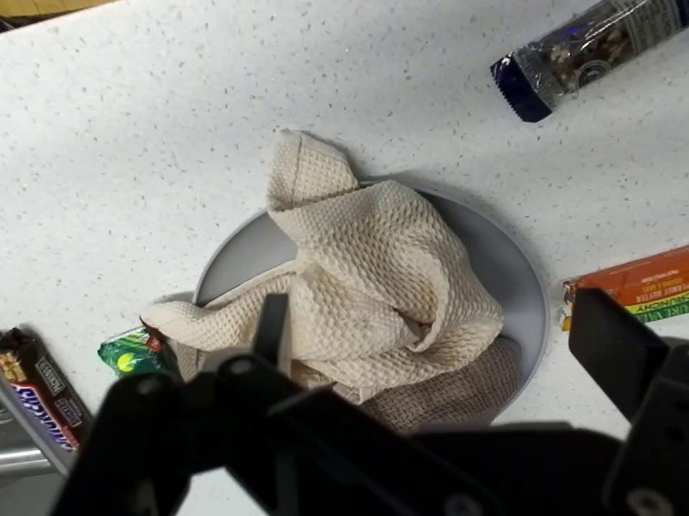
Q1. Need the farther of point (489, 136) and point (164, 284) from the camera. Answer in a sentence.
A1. Point (164, 284), it's more distant.

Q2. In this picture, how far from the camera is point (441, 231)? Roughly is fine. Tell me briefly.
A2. Close to 0.33 m.

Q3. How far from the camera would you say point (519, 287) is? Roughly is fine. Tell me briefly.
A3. 0.38 m.

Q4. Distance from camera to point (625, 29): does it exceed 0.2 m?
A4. yes

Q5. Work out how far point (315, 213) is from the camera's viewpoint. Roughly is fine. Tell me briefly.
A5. Roughly 0.30 m.

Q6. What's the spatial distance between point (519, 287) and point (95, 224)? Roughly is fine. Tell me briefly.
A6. Best guess: 0.30 m.

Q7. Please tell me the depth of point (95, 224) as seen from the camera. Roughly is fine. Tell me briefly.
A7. 0.37 m.

